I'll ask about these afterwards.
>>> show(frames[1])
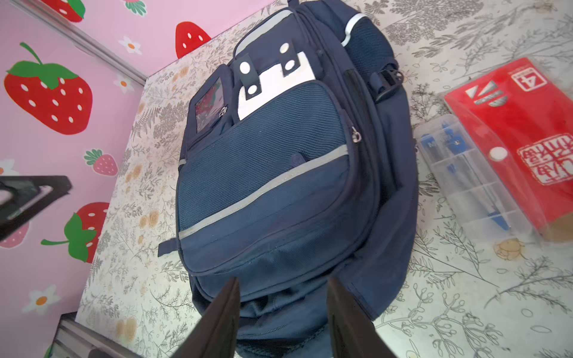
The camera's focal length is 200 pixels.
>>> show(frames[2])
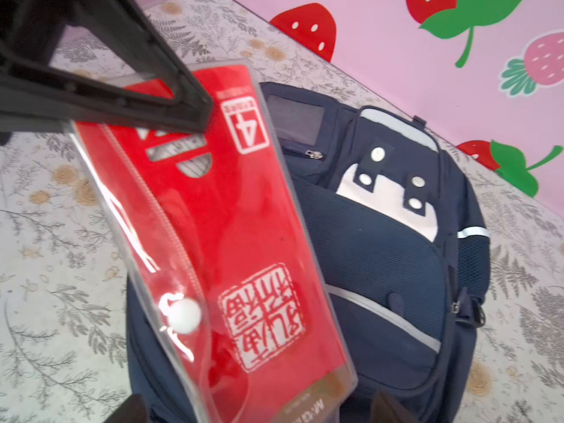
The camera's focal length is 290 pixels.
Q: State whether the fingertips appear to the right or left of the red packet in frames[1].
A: left
